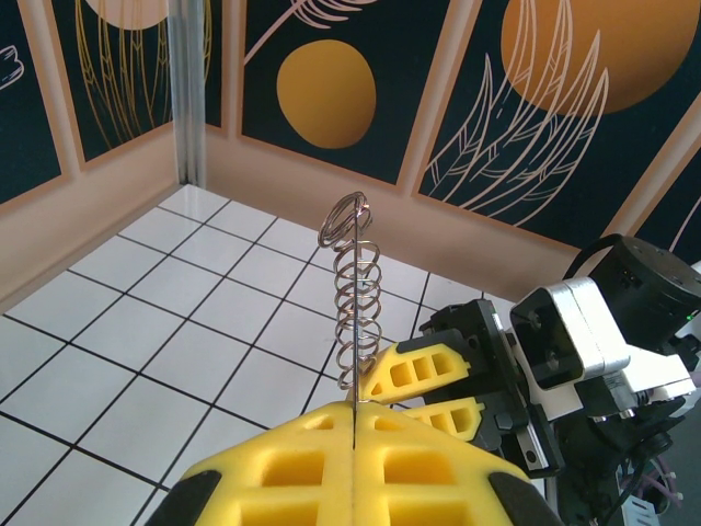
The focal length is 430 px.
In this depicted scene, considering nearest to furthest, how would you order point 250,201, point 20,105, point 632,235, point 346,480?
point 346,480 < point 20,105 < point 632,235 < point 250,201

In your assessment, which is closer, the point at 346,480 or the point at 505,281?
the point at 346,480

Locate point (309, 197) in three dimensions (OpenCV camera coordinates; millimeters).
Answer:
(-76, -132, 850)

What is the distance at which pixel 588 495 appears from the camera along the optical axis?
497 mm

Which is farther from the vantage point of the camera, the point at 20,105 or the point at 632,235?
the point at 632,235

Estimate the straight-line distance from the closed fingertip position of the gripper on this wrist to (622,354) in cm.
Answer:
13.7

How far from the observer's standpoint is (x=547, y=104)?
2.069 feet

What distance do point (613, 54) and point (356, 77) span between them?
364 millimetres

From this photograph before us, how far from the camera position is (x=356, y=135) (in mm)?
752

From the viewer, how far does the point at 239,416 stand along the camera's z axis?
50.4 cm

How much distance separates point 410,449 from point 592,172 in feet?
2.350

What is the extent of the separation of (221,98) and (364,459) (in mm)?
832

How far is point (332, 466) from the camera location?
0.221 ft

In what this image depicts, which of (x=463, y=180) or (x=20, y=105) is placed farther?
(x=463, y=180)

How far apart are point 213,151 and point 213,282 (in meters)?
0.329

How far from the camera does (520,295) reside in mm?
820

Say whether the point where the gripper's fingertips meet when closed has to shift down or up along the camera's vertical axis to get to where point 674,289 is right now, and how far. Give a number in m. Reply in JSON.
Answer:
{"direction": "up", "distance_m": 0.021}

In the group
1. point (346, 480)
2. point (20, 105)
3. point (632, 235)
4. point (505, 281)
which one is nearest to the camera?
point (346, 480)

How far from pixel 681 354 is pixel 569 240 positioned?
0.468m

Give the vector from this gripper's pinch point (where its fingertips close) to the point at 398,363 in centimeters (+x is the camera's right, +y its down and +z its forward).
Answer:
(2.3, 1.5, 12.3)

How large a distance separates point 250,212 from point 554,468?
2.286ft

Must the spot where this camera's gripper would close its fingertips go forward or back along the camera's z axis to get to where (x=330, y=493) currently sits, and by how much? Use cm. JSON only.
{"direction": "back", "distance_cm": 3.4}

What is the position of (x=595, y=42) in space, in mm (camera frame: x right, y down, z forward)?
(329, -297, 571)

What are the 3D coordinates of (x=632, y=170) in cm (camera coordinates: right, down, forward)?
(42.6, -14.2, 64.4)

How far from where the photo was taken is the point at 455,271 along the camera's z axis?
0.837 m

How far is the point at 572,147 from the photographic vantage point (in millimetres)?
652

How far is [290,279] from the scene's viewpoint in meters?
0.699
